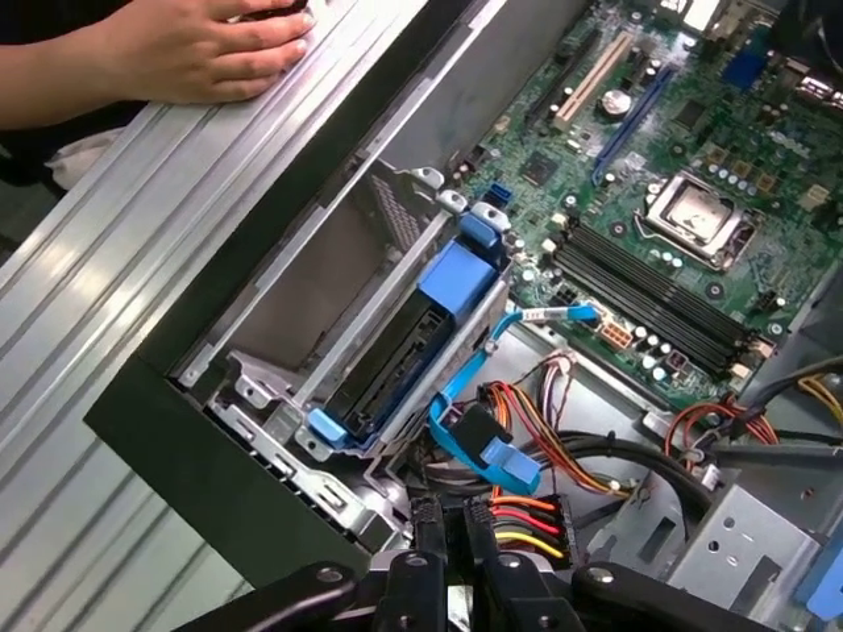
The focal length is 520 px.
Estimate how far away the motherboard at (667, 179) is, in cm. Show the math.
True size ≈ 25.0 cm
Edges: (537, 72), (809, 297)
Apparent size = √((809 − 537)² + (297 − 72)²) = 353 px
Distance from the camera = focal length × true size / apparent size = 520 × 25.0 / 353 = 36.8 cm
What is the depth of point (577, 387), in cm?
35.4
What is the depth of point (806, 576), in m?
0.18
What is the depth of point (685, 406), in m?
0.33
